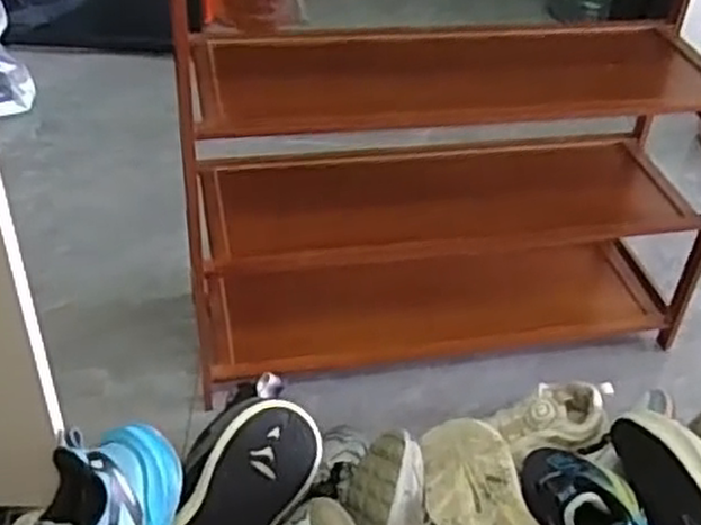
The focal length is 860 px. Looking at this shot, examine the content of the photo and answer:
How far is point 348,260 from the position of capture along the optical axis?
115.2 cm

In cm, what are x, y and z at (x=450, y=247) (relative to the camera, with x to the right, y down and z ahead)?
(14.0, -2.0, 119.2)

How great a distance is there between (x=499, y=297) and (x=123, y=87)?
36.10 inches

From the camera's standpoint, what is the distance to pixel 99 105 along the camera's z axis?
165.0 cm

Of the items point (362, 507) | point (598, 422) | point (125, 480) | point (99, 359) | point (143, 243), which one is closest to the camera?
point (125, 480)

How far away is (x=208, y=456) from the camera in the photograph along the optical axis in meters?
0.828

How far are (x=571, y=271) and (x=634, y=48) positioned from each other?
0.323m

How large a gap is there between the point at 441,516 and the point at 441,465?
69mm

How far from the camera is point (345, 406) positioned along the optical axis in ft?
3.698

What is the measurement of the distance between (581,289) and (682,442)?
392 millimetres

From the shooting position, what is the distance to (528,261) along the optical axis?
1.199 meters

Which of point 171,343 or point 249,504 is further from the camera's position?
point 171,343

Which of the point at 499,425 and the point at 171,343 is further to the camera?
the point at 171,343

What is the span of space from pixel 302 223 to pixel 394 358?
220 mm

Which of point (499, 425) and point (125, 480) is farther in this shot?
point (499, 425)

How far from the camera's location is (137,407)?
106.6 centimetres

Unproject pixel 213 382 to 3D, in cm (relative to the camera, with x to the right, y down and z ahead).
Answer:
(-16.8, 14.8, 106.2)

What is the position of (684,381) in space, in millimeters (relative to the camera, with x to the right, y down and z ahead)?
(484, 173, 1227)

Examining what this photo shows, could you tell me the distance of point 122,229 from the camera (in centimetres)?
138.3

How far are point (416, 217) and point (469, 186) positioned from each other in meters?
0.088

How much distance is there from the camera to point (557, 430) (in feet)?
3.395

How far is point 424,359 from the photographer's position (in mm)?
1160

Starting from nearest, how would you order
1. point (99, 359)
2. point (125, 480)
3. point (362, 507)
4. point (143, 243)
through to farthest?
point (125, 480) < point (362, 507) < point (99, 359) < point (143, 243)
